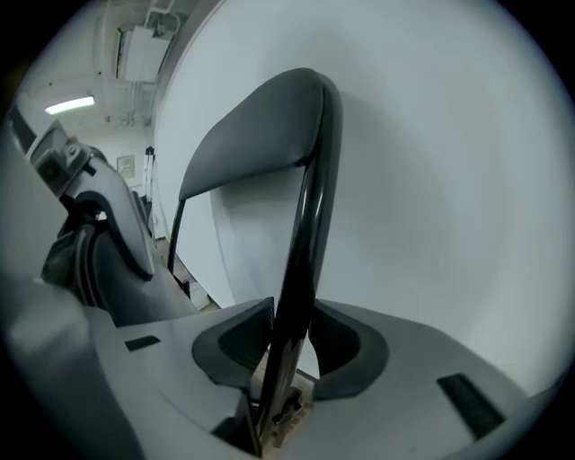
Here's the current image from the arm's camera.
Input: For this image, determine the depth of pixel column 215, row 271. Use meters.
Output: 0.613
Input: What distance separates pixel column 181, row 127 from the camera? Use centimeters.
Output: 46.2
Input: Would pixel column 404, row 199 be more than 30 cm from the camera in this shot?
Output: no
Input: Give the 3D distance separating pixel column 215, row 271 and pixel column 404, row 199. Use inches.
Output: 29.4
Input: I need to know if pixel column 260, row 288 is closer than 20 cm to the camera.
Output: no
